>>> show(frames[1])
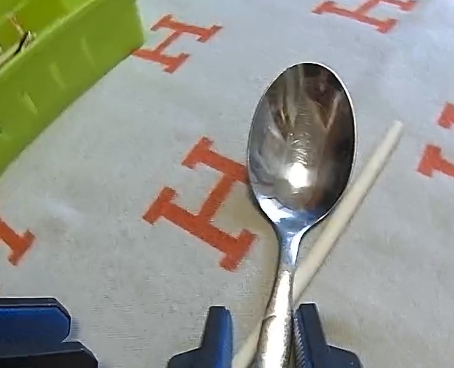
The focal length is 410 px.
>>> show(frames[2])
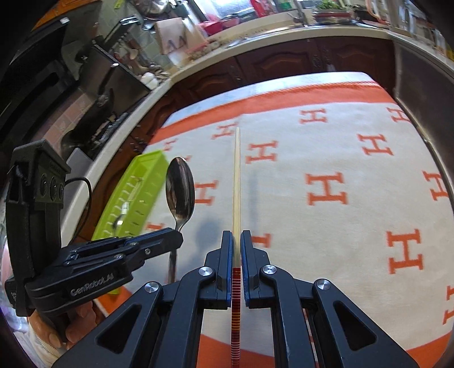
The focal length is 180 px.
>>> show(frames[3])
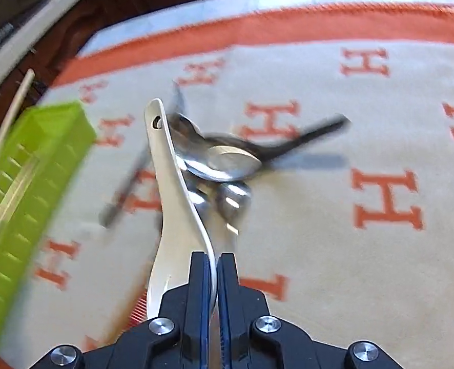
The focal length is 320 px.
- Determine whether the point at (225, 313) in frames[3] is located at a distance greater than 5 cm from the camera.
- yes
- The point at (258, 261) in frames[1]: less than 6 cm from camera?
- no
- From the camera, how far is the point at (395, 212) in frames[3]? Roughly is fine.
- 18 cm from the camera.
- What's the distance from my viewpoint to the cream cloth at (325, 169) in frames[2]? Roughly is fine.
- About 20 cm.
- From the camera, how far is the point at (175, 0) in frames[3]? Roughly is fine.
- It's about 75 cm away.
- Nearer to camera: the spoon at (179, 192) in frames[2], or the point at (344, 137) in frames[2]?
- The spoon at (179, 192) in frames[2].
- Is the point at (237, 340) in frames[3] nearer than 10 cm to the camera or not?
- yes
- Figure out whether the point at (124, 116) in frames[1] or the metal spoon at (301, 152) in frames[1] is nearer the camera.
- Should be the metal spoon at (301, 152) in frames[1].
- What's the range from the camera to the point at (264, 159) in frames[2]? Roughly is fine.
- I'd estimate 25 cm.
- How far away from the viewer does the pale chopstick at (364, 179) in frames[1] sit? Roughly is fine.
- The pale chopstick at (364, 179) in frames[1] sits about 15 cm away.
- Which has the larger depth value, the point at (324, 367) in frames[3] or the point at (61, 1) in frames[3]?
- The point at (61, 1) in frames[3] is more distant.
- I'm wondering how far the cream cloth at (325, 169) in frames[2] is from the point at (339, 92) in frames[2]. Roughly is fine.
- Best guess: 22 cm.
